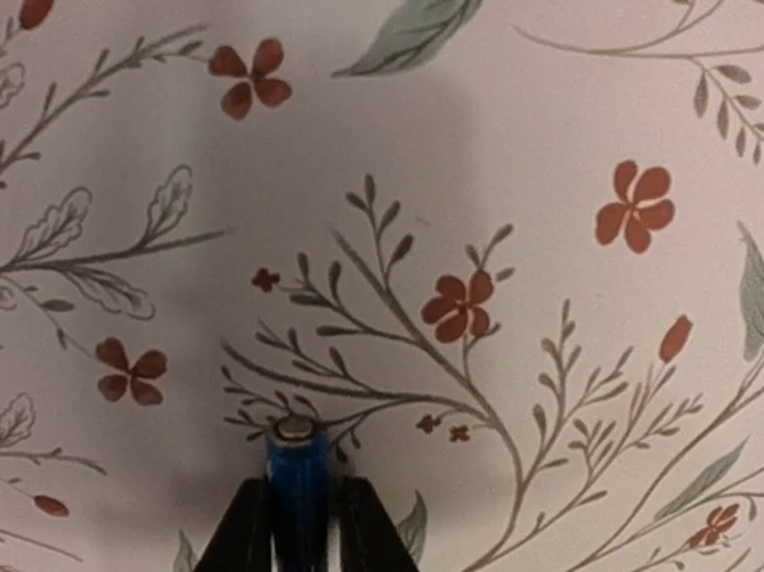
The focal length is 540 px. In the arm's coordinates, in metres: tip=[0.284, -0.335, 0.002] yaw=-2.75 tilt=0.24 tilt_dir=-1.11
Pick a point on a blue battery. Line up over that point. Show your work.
Blue battery: pixel (297, 534)
Where the gripper would land: (306, 504)
Gap right in the image ≈ -0.001 m
Gap up in the image ≈ -0.003 m
Image right, in the arm's axes = (cos(yaw), sin(yaw)) = (cos(-2.75), sin(-2.75)) = (-0.924, -0.382)
Image up, in the arm's axes = (-sin(yaw), cos(yaw)) = (0.382, -0.924)
Move = gap right × image right + gap up × image up = -0.001 × (-0.924, -0.382) + (-0.003) × (0.382, -0.924) = (0.000, 0.003) m
Target = tip + move = (0.284, -0.335) + (0.000, 0.003) = (0.284, -0.332) m
Distance to move = √(0.000² + 0.003²) = 0.003 m
Lined up before the move (within 0.02 m)? 0.003 < 0.02, so yes
